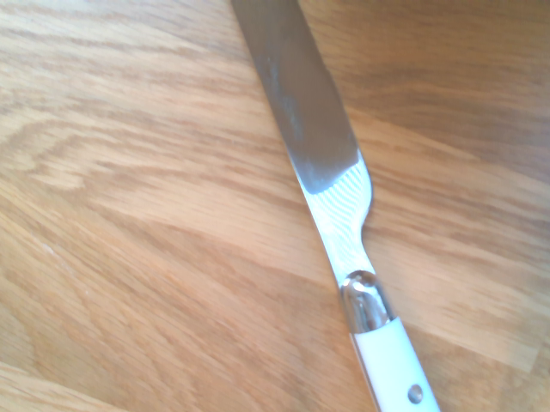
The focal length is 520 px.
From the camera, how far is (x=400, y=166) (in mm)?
126

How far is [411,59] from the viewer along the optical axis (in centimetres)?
12.5

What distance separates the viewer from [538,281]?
12.8 centimetres

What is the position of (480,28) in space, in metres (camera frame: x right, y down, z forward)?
(0.048, -0.041, 0.124)

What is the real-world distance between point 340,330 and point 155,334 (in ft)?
0.15

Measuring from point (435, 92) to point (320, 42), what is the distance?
0.03m

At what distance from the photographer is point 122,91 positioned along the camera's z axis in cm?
12.5

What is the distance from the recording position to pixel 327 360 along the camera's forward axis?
0.13m

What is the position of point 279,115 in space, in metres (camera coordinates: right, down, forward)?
(0.001, -0.021, 0.126)

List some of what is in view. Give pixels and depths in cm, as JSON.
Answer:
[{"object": "knife blade", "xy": [296, 103], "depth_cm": 12.5}]

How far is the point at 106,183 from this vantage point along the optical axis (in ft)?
0.42

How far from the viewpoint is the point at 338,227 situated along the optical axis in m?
0.13

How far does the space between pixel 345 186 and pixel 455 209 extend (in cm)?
2.7

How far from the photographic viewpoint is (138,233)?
128 mm

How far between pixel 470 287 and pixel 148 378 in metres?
0.08
